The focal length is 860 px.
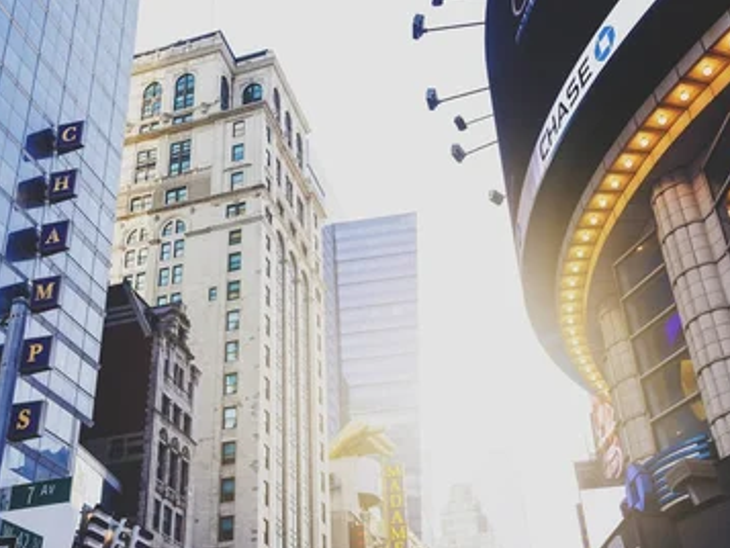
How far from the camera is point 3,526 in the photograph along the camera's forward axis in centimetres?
1359

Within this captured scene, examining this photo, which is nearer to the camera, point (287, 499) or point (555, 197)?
point (555, 197)

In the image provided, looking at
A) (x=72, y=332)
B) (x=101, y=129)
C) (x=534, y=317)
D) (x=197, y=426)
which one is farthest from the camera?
(x=197, y=426)

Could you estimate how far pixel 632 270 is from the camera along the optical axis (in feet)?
107

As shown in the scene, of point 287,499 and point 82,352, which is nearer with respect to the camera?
point 82,352

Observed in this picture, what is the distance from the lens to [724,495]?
69.0 ft

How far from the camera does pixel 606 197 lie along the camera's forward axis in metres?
30.2

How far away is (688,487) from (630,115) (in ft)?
38.8

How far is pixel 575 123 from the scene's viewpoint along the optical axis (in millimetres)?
28853

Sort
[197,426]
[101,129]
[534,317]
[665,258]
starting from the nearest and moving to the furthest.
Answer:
1. [665,258]
2. [534,317]
3. [101,129]
4. [197,426]

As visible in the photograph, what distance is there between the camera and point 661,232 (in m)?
28.7

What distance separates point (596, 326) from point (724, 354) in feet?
40.9

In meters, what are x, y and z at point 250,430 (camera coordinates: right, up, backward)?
(-9.75, -13.31, -71.72)

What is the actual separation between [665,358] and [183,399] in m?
40.7

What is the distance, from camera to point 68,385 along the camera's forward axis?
154 feet

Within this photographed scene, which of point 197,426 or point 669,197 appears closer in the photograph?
point 669,197

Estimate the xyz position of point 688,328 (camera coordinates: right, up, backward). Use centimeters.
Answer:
(963, -166, -2657)

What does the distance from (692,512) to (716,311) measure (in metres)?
6.52

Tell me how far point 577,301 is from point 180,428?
114 ft

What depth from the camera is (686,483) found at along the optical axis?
71.2 feet

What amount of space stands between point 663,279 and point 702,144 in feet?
16.5

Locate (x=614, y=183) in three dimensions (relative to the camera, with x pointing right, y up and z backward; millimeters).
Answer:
(8238, 2984, -29578)

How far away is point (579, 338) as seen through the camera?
128 ft
